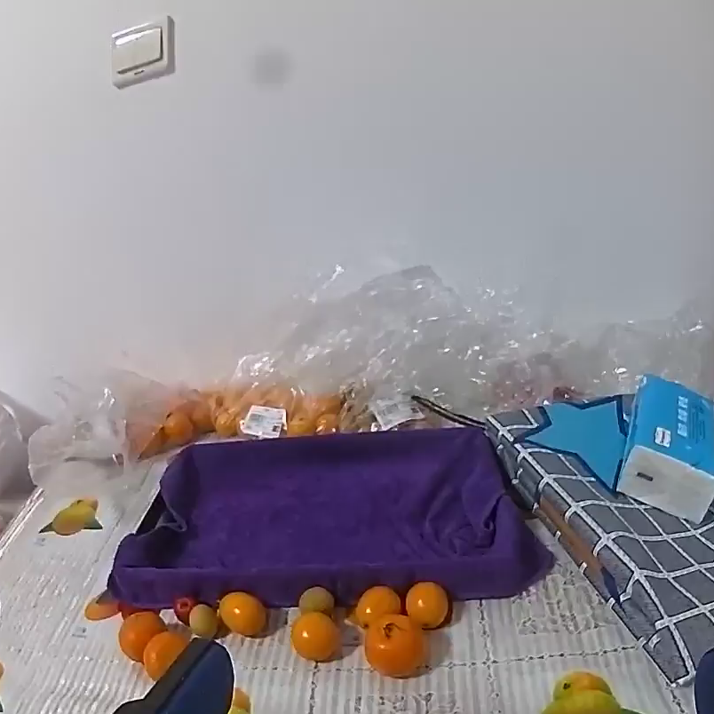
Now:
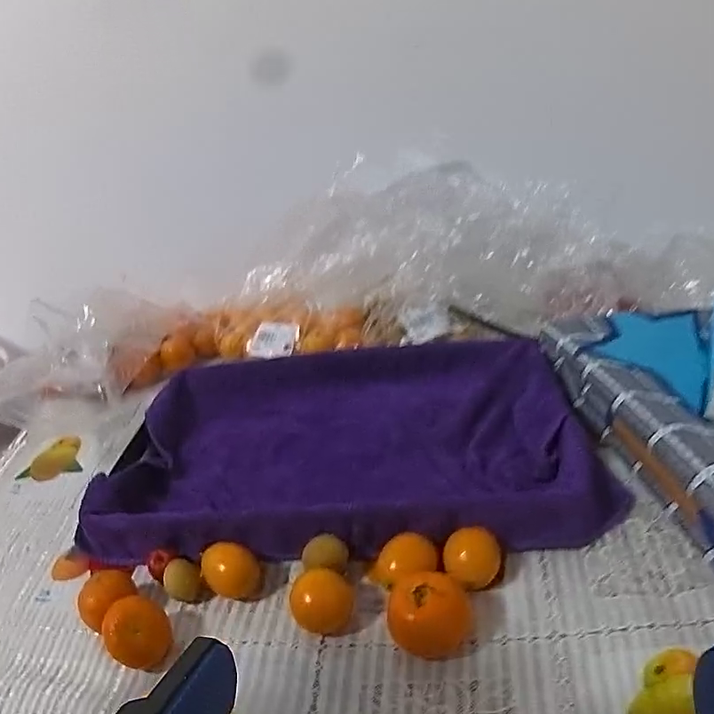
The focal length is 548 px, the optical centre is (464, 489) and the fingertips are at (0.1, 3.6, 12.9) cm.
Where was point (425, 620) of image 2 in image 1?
[393, 649]
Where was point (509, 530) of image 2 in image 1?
[455, 584]
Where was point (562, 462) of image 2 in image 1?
[497, 532]
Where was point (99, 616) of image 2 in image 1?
[139, 649]
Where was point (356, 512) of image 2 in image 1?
[339, 571]
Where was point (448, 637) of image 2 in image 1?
[409, 662]
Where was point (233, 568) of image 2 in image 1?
[245, 612]
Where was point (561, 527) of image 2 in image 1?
[495, 583]
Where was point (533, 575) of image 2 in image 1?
[473, 618]
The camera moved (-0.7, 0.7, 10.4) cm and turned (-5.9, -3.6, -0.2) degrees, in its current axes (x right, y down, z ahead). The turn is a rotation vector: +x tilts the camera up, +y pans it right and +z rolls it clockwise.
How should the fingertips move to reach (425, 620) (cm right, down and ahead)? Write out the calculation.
In image 1: (393, 649)
Lens distortion: too large to triangulate
Depth ≈ 25.0 cm
Right of the camera = (x - centre x) * depth / focal length = (425 - 464) * 25.0 / 548 = -1.8 cm
Down from the camera = (y - centre y) * depth / focal length = (620 - 489) * 25.0 / 548 = 6.0 cm
From the fingertips = (right, down, depth) - fingertips = (-1.8, 6.0, 25.0) - (0.1, 3.6, 12.9) = (-1.9, 2.4, 12.1) cm
Would the fingertips close on that exact spot? no
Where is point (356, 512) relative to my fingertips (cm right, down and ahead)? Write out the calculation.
In image 1: (339, 571)
Lens distortion: too large to triangulate
Depth ≈ 30.1 cm
Right of the camera = (x - centre x) * depth / focal length = (356 - 464) * 30.1 / 548 = -5.9 cm
Down from the camera = (y - centre y) * depth / focal length = (512 - 489) * 30.1 / 548 = 1.3 cm
From the fingertips = (right, down, depth) - fingertips = (-5.9, 1.3, 30.1) - (0.1, 3.6, 12.9) = (-6.0, -2.3, 17.2) cm
Would the fingertips close on that exact spot? no
